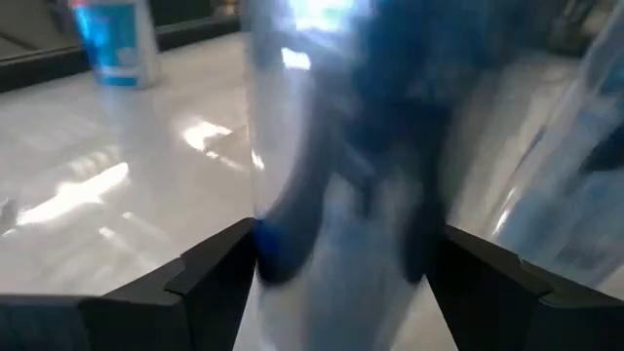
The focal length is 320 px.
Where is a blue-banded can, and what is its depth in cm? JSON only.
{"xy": [113, 20], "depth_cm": 23.2}
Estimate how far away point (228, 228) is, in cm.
9.4
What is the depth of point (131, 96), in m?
0.260
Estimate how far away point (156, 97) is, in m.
0.262
